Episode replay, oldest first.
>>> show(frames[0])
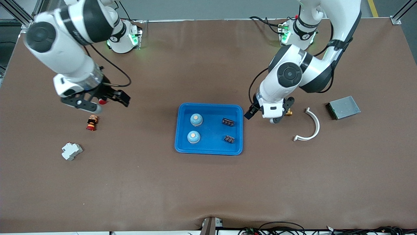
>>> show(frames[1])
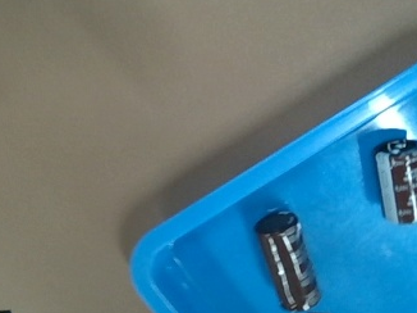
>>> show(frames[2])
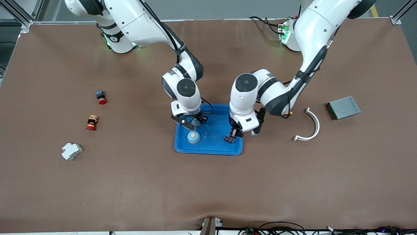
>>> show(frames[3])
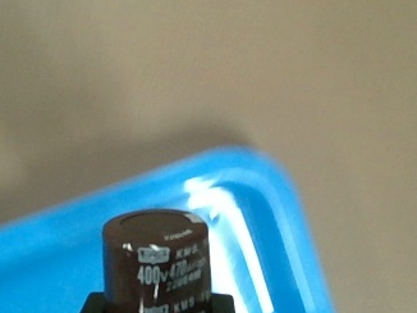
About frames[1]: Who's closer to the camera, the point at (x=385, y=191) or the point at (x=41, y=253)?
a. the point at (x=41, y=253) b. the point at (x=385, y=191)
b
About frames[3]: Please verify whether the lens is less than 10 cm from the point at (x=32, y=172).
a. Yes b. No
b
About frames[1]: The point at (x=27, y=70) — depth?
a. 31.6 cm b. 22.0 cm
a
